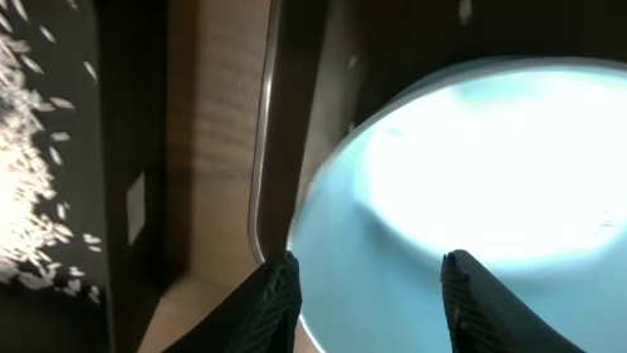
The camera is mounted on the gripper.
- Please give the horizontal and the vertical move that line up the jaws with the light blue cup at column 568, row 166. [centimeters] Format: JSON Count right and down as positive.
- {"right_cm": 6.8, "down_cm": -0.1}
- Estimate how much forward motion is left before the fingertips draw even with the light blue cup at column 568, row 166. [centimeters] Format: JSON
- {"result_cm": 4.5}
